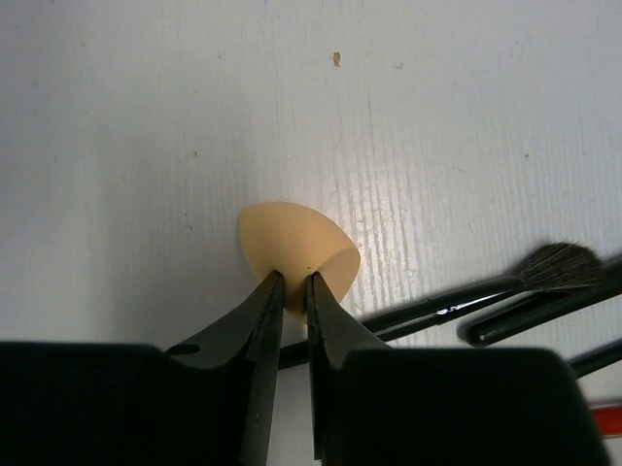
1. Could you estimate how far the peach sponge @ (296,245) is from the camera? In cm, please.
15.0 centimetres
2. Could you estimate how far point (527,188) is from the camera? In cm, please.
17.9 centimetres
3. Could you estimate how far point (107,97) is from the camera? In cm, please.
17.1 centimetres
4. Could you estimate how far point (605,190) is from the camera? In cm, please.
18.1 centimetres
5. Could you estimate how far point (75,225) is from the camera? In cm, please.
16.8 centimetres
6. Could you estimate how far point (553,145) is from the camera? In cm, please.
18.1 centimetres
